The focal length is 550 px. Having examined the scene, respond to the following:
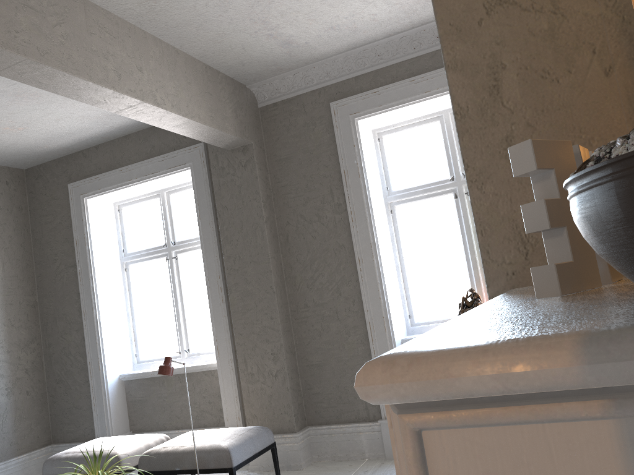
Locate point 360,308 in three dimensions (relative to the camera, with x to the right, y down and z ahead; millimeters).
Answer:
(165, 592, 4541)

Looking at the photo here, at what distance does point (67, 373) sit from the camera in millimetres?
5774

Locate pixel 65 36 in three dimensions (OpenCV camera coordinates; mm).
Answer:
(-1526, -1119, 3046)

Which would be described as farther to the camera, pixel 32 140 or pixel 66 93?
pixel 32 140

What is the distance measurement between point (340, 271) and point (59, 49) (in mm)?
2596

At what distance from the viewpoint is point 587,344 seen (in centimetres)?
21

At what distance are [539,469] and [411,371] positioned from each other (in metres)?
0.07

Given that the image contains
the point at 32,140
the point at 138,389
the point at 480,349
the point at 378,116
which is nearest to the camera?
the point at 480,349

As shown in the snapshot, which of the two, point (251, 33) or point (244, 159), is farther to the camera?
point (244, 159)

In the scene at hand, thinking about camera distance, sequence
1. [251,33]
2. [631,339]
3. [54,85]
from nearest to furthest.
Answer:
[631,339] < [54,85] < [251,33]

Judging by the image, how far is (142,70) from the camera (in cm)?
359

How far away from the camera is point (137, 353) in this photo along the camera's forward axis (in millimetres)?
5923

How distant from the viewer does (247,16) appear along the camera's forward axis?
372 cm

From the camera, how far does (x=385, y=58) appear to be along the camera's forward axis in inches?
178

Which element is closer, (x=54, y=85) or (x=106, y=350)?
(x=54, y=85)

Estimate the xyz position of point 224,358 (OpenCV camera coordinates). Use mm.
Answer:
(-1060, 1103, 4998)

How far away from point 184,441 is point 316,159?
8.13 feet

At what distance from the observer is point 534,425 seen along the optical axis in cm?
23

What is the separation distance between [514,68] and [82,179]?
5.78 meters

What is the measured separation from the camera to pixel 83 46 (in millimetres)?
3157

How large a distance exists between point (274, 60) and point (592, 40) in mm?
3907

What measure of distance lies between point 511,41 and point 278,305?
3.95 metres

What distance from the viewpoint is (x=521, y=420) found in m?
0.23
